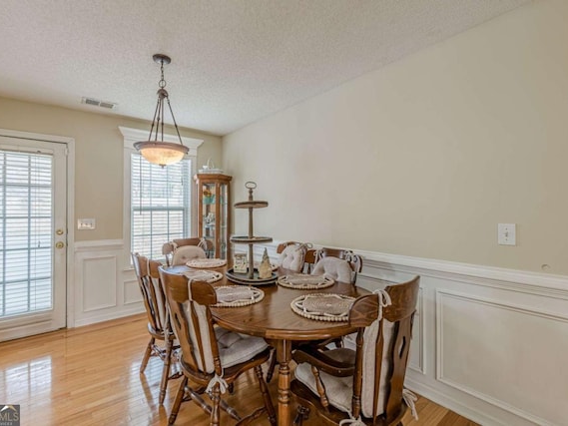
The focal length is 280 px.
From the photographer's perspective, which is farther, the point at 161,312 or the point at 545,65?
the point at 161,312

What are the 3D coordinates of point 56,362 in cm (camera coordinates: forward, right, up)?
(242, -199, -131)

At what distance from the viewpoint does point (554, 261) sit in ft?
5.10

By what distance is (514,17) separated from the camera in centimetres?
168

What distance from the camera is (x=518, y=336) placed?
165 centimetres

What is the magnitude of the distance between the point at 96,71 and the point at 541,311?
3.50m

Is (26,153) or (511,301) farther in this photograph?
(26,153)

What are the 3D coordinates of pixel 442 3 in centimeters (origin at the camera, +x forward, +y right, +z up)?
(164, 90, 119)

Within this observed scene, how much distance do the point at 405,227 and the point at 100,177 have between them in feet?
11.2

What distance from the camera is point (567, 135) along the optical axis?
1.52m

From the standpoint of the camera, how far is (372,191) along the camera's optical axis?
2.39 m

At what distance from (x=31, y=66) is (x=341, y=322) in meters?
3.00

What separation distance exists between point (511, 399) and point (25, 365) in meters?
3.60

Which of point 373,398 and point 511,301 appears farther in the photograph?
point 511,301

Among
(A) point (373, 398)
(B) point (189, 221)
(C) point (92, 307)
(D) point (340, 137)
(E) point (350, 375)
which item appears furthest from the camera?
(B) point (189, 221)

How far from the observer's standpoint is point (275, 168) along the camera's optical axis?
135 inches

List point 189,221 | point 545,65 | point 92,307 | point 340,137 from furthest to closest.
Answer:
point 189,221 > point 92,307 > point 340,137 > point 545,65

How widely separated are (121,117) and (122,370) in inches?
112

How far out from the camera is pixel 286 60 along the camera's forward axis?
2.21 meters

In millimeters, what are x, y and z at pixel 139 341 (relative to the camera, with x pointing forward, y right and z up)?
(2844, -1481, -1314)

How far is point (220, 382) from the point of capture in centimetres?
138

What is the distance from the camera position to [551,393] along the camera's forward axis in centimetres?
155

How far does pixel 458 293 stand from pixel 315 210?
142cm
